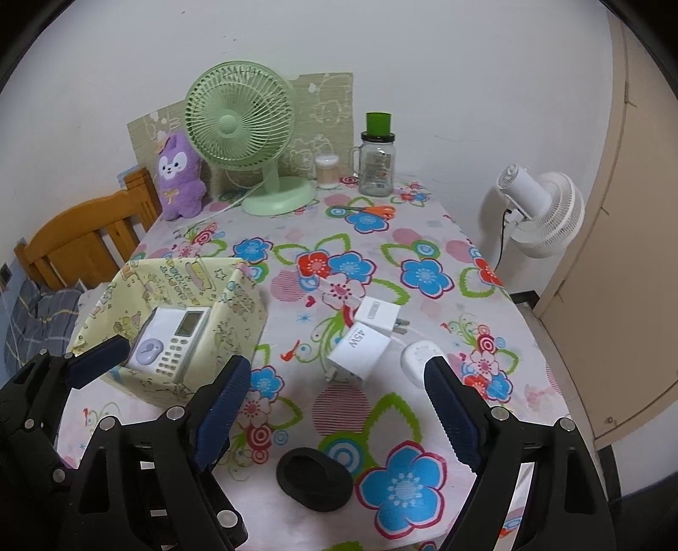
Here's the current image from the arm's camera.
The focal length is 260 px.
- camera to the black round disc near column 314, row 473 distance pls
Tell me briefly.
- The range from the camera to the black round disc near column 314, row 473 is 19.1cm.
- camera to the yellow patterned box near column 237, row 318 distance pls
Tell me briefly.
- The range from the camera to the yellow patterned box near column 237, row 318 is 24.1cm.
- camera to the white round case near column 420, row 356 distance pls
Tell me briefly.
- The range from the camera to the white round case near column 420, row 356 is 25.7cm.
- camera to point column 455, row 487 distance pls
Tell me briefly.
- The range from the camera to point column 455, row 487 is 17.3cm.
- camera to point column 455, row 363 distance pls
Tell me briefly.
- The range from the camera to point column 455, row 363 is 26.5cm.
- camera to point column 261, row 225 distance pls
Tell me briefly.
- The range from the camera to point column 261, row 225 is 48.9cm.
